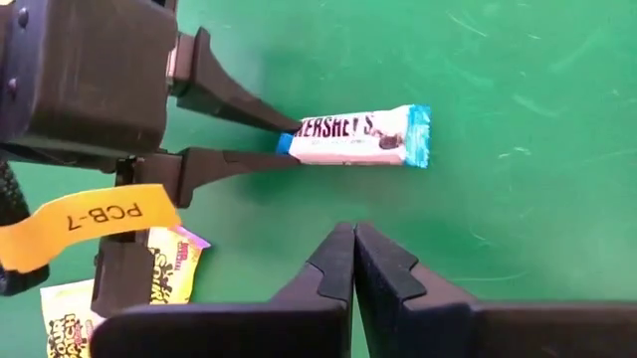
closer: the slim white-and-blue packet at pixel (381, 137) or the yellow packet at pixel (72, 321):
the slim white-and-blue packet
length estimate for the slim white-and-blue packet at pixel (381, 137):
3.1 inches
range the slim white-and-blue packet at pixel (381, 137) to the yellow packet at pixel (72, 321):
10.8 inches
